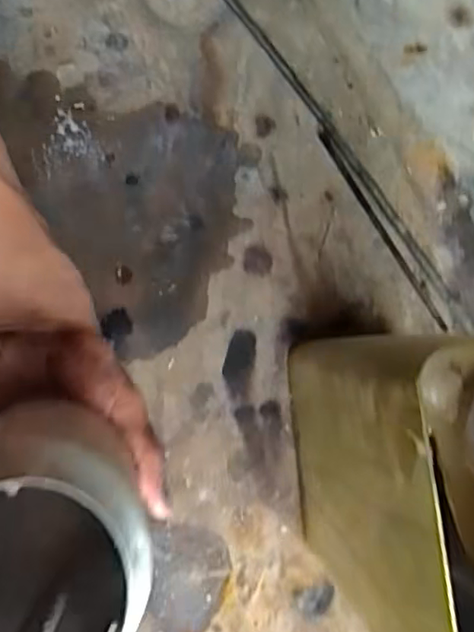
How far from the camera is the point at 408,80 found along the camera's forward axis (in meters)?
0.55

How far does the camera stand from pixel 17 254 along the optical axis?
348 mm

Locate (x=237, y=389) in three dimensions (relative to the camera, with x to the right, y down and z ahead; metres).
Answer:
(-0.002, 0.056, 0.515)

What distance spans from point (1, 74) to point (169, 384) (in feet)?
1.06

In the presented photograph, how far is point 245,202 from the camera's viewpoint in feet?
1.71

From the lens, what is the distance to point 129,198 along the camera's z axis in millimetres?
509

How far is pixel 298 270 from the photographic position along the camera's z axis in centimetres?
52.4

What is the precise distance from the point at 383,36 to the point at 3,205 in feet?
1.33

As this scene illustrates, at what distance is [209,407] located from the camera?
510 mm

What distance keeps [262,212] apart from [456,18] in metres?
0.28

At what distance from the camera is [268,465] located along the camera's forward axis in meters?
0.52

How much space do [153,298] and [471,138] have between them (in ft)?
1.08

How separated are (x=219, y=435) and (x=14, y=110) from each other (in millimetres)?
338

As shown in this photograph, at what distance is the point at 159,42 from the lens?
518 millimetres

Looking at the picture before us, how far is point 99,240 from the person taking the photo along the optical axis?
19.82 inches

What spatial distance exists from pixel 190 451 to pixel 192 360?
0.07m

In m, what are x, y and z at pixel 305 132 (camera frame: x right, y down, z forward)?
(0.063, -0.172, 0.530)

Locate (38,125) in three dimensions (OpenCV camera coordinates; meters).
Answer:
(-0.183, -0.176, 0.502)
